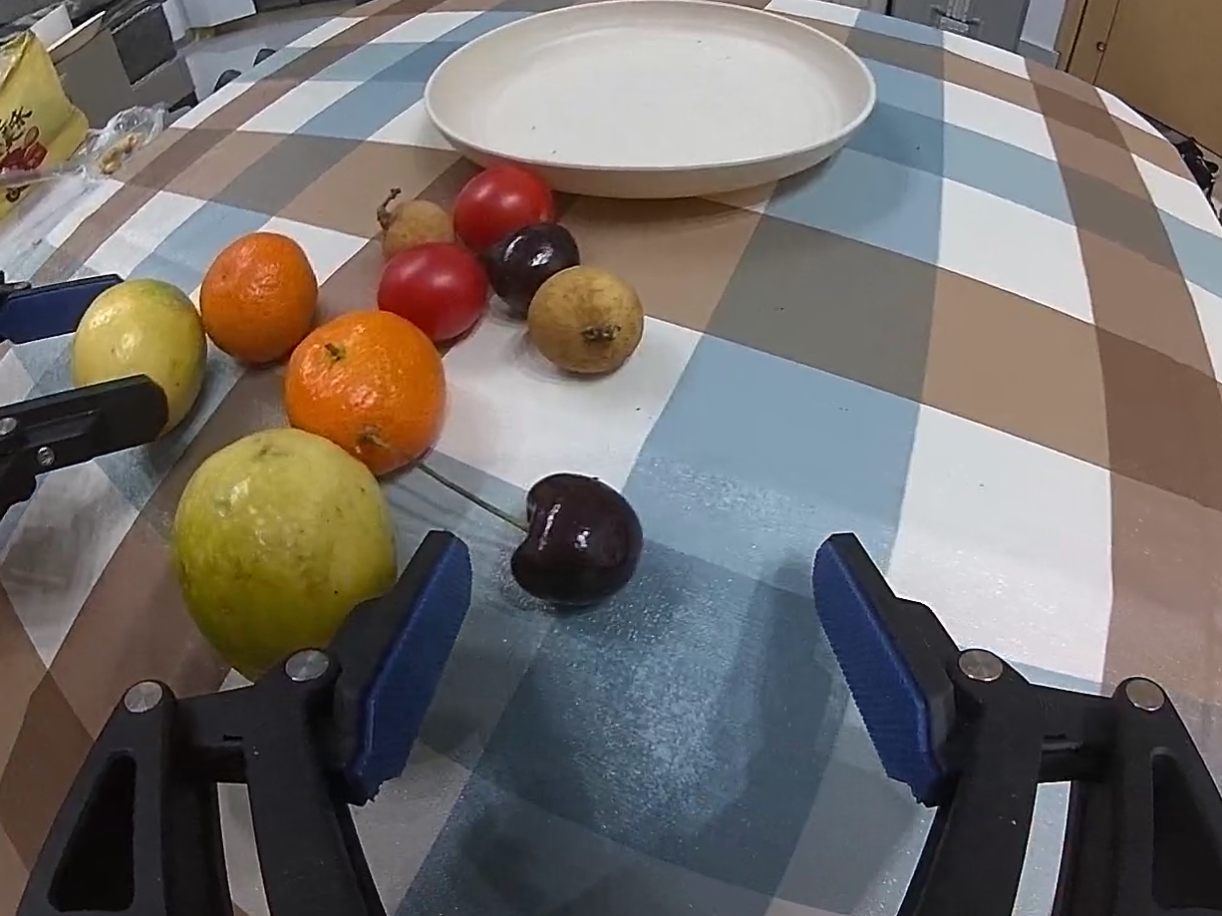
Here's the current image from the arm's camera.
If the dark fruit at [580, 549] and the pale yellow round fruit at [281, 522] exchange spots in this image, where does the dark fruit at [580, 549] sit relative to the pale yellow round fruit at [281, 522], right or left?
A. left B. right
A
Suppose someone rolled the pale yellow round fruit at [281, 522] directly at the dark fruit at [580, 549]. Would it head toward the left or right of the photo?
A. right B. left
A
